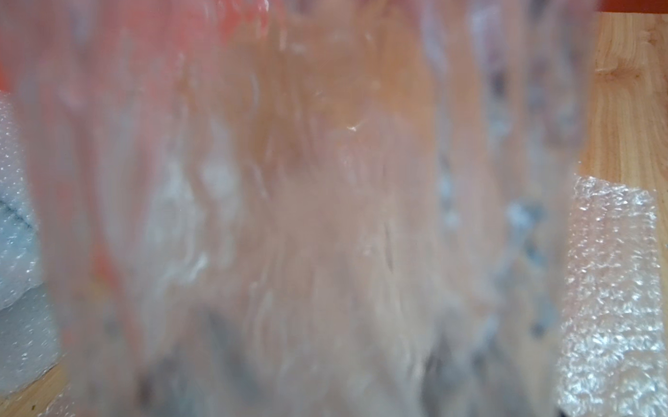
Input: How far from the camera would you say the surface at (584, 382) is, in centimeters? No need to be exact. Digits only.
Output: 18
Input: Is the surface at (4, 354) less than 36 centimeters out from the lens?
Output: yep
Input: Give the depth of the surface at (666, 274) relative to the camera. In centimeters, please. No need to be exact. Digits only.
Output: 20
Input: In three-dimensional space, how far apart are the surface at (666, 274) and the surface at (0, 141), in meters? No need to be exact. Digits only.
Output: 0.52
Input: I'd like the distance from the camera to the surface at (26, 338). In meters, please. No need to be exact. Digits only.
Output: 0.22
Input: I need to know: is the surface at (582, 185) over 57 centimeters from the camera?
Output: nope
